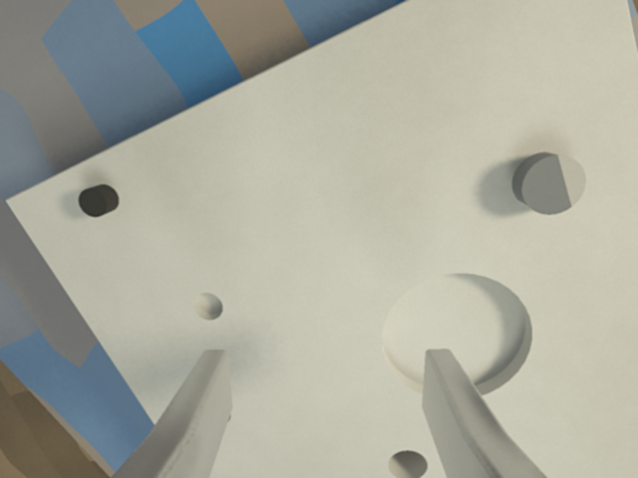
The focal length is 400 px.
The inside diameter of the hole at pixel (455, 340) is 51 mm.
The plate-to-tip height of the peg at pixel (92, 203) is 7 mm.
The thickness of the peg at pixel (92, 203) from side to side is 10 mm.
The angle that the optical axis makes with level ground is 71°.
